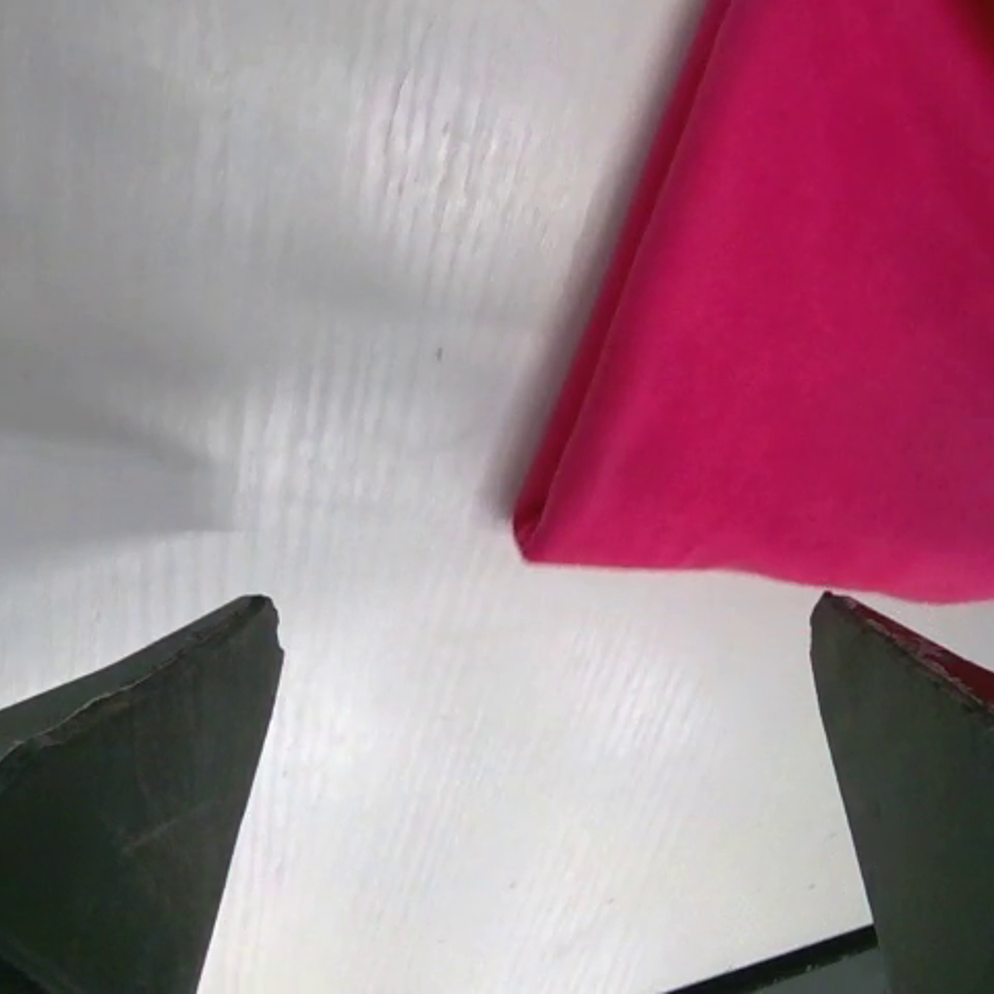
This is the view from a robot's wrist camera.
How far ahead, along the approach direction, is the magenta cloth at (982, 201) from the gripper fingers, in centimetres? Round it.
around 10 cm
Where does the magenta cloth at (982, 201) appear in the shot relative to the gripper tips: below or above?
above
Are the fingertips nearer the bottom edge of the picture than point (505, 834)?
no
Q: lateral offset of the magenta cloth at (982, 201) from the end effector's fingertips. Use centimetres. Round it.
right by 10 cm
